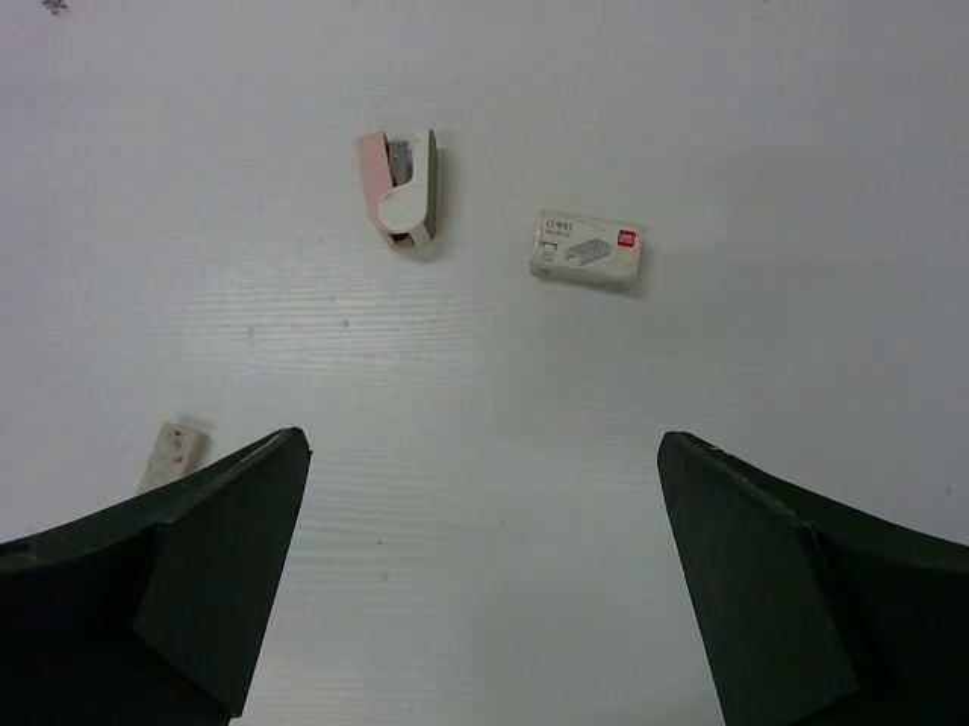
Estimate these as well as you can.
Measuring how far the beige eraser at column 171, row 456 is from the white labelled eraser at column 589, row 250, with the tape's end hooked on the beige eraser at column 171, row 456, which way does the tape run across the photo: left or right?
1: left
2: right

2

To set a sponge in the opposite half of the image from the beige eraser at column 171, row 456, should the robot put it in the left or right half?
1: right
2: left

1

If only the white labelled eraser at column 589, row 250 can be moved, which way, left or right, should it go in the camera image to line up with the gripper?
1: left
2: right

1

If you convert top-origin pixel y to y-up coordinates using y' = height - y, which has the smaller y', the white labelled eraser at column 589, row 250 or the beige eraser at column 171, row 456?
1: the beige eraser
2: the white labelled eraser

1

